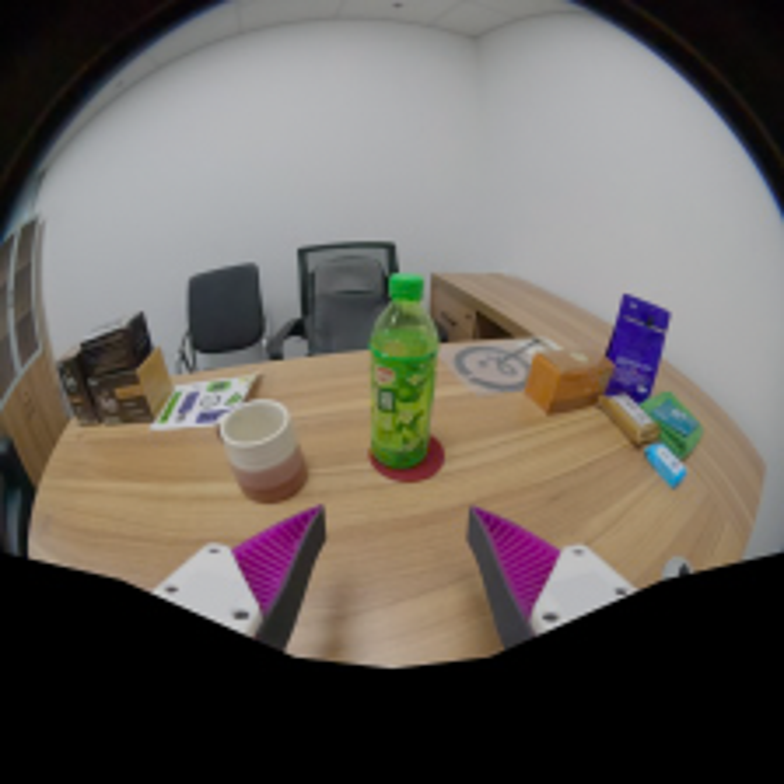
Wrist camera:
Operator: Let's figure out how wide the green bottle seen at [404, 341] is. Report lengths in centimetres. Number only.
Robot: 5.4
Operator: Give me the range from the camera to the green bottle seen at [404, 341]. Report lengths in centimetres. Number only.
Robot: 25.8
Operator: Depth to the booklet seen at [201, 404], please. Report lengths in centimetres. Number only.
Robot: 43.0
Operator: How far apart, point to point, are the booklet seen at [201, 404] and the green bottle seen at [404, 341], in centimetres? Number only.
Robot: 37.3
